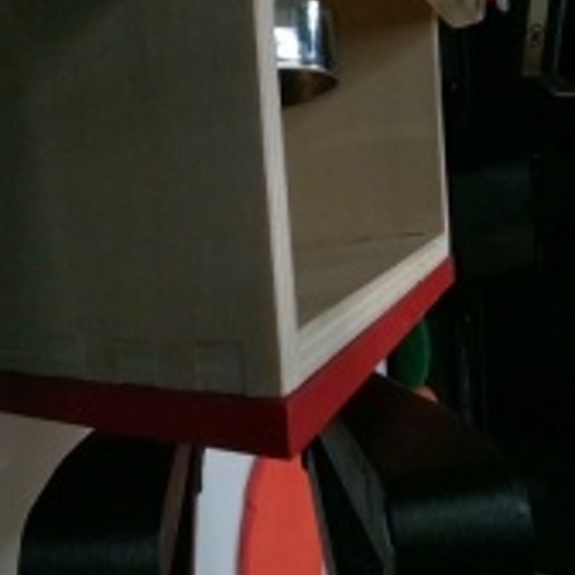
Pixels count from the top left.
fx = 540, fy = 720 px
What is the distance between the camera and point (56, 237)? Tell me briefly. I'd say 9.0 cm.
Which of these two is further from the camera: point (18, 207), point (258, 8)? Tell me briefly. Point (18, 207) is more distant.
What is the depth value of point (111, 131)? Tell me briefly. 8.1 cm.
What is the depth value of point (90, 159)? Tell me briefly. 8.4 cm from the camera.
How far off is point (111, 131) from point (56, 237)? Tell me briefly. approx 2.0 cm
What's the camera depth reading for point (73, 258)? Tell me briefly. Approximately 8.9 cm.
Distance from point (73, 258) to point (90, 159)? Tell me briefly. It comes to 1.4 cm.
